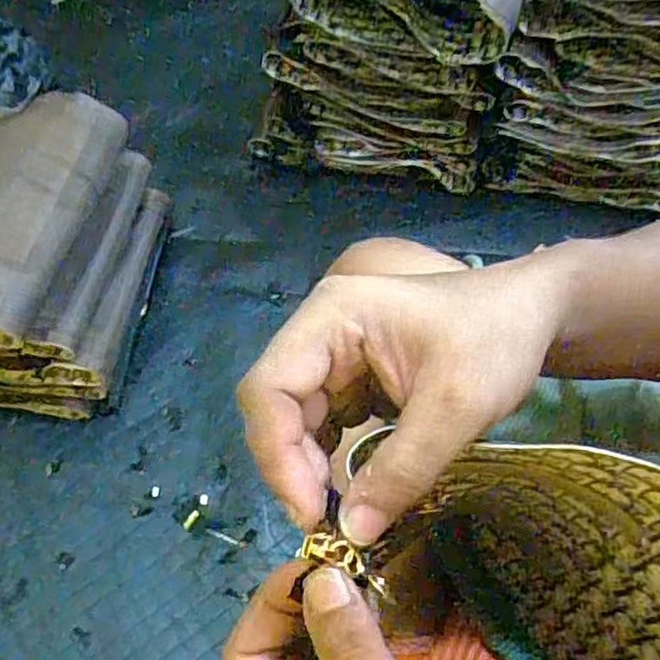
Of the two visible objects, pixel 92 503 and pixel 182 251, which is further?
pixel 182 251

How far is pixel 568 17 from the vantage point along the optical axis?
2.128 ft

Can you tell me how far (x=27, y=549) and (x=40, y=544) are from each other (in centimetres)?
1.2

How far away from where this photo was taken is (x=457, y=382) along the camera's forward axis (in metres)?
0.221

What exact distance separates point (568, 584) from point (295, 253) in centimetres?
50.4

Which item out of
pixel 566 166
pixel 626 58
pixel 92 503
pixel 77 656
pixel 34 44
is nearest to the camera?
pixel 77 656

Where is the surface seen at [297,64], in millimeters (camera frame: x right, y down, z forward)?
(-35, -289, 723)

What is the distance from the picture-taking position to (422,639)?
0.455 m

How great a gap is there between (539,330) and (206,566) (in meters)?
0.424

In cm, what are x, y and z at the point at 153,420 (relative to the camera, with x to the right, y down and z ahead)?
(-16.8, 8.6, 63.1)

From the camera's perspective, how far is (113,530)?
592 mm

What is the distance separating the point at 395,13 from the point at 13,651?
2.167ft

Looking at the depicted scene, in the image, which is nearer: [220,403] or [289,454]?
[289,454]

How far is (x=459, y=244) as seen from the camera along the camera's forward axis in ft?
2.866

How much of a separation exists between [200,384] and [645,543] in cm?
47.1

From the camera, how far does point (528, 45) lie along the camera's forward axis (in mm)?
672

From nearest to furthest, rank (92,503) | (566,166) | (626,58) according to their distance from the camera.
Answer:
(92,503), (626,58), (566,166)

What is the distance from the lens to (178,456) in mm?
619

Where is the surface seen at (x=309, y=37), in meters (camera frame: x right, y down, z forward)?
(-0.021, -0.302, 0.690)

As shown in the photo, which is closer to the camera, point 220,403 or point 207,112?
point 220,403

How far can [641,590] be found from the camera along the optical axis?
27.9cm

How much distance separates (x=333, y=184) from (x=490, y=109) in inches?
8.32

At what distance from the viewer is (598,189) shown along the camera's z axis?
781 mm
